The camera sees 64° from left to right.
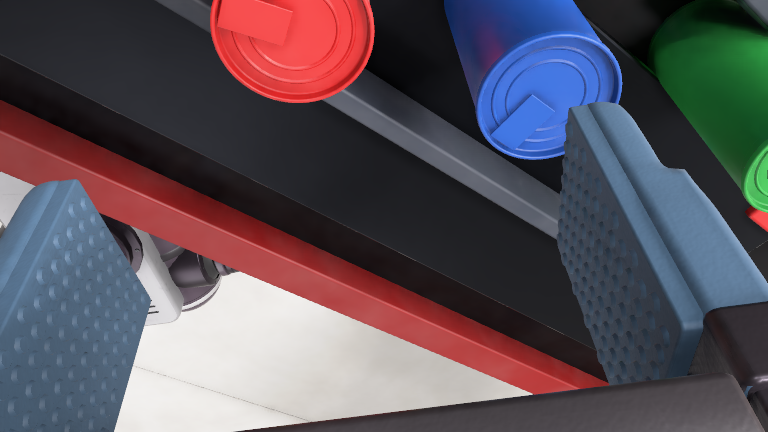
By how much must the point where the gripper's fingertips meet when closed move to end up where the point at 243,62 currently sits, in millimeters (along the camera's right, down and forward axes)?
(-42, -56, 98)

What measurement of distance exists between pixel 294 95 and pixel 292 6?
0.035 m

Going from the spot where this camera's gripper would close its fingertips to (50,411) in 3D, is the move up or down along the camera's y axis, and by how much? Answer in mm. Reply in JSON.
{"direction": "down", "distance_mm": 33}

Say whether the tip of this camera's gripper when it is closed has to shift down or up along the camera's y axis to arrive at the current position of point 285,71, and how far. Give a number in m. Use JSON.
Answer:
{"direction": "up", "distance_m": 0.054}

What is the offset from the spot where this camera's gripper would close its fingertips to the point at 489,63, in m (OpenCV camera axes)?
(0.051, -0.059, 0.108)

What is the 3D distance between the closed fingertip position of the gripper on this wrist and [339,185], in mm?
270

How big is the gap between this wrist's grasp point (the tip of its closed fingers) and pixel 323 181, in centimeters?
26.8

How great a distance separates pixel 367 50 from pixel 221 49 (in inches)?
2.07

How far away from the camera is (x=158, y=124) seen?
360 millimetres

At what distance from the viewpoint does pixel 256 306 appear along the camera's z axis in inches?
79.59

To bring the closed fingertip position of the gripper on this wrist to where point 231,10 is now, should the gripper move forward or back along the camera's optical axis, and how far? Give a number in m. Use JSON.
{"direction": "forward", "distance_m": 0.082}

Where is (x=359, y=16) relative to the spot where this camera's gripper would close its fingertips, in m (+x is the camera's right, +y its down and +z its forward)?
(0.001, -0.071, 0.089)

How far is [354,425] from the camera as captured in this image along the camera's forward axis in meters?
0.066

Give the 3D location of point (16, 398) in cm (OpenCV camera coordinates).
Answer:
(-5.6, 2.8, 9.3)

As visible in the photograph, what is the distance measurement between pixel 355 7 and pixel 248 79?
4.9 cm

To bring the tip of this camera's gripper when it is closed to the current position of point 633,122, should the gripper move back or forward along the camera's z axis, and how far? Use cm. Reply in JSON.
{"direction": "back", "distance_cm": 2.1}

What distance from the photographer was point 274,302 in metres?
2.014

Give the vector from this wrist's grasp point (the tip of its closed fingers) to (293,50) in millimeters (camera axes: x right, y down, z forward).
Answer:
(-23, -60, 96)

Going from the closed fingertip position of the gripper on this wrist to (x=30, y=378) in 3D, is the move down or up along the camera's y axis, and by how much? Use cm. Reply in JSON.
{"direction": "down", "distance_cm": 2.6}

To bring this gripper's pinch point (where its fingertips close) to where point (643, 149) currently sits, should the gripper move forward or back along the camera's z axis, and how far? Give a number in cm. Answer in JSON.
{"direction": "back", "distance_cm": 2.8}
